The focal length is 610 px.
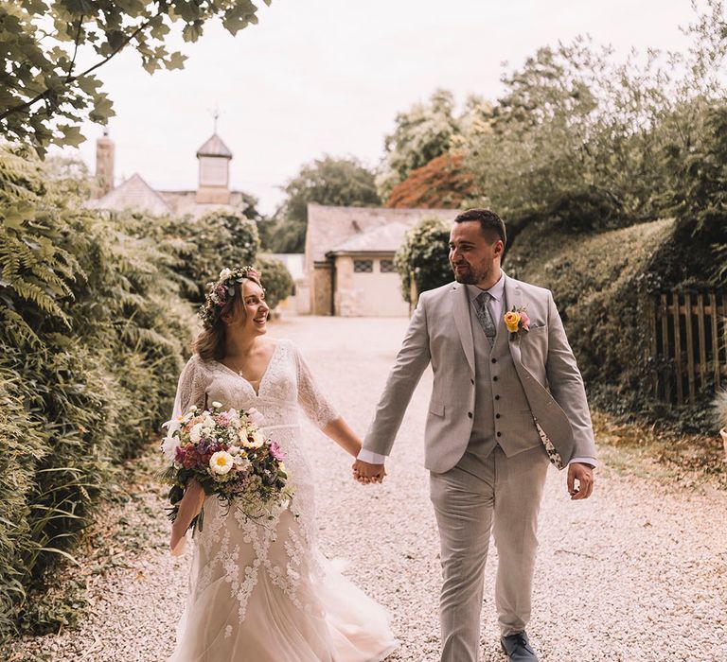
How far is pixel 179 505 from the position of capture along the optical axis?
2.84 meters

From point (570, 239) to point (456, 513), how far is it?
9.67 m

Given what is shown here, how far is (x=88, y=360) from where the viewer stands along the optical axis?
5.12 meters

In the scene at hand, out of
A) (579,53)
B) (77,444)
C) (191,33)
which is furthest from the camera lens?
(579,53)

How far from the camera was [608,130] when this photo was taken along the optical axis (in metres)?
11.0

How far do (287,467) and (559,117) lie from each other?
409 inches

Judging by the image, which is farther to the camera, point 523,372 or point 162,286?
point 162,286

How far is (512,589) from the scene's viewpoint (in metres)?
3.07

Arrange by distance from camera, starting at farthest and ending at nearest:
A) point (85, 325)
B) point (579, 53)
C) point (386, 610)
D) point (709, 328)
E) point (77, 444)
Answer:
point (579, 53) > point (709, 328) > point (85, 325) > point (77, 444) > point (386, 610)

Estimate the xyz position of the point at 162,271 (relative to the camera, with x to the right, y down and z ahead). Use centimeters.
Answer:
(-341, -100, 1041)

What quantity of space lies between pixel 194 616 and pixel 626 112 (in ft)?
36.4

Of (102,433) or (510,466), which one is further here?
(102,433)

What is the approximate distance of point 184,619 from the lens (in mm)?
3049

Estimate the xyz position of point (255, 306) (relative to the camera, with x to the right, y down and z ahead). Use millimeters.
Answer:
(-571, -127, 3234)

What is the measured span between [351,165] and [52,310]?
2114 inches

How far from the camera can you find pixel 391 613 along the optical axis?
370cm

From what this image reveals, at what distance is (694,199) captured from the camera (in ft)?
24.7

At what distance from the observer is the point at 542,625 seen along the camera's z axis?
352cm

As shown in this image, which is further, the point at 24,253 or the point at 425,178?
the point at 425,178

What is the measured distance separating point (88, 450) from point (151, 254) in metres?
4.25

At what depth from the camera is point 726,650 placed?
323 cm

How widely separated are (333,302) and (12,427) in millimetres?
31858

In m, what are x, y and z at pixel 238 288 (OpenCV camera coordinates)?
(-0.67, -0.22, 3.26)
